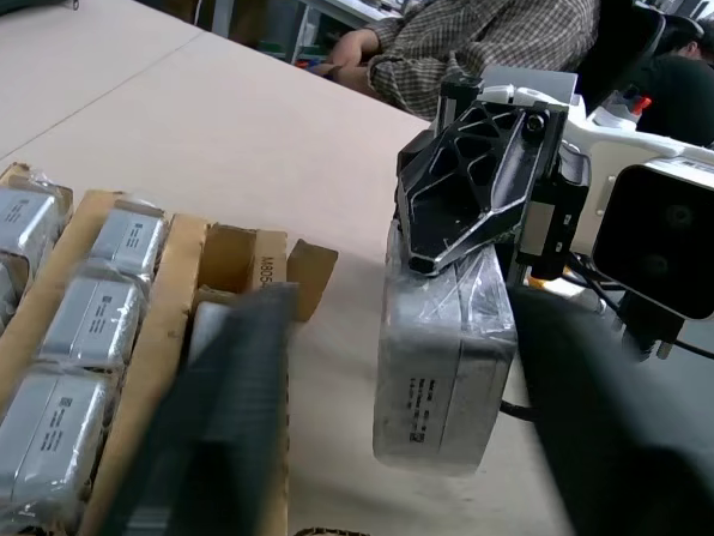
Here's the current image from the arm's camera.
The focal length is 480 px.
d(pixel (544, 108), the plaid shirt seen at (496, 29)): 82.8 cm
